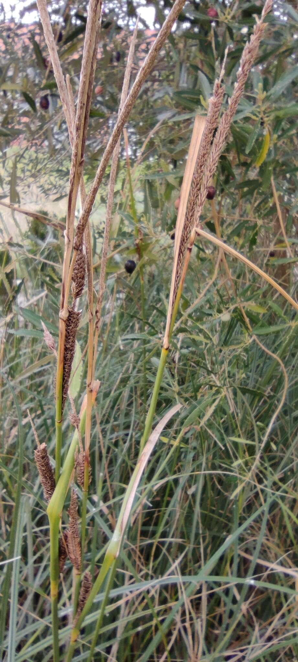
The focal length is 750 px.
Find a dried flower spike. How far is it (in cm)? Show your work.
Pixel: (69, 350)
Edges: (62, 411), (74, 310)
Size in the image = sqrt((74 - 62)^2 + (411 - 310)^2) = 102 px
True size ≈ 5.0 cm
Depth = focal length * true size / size in the image = 750 * 5.0 / 102 = 36.8 cm
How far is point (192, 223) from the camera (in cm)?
36.7
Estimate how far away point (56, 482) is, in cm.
41.7
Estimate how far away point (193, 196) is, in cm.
36.0
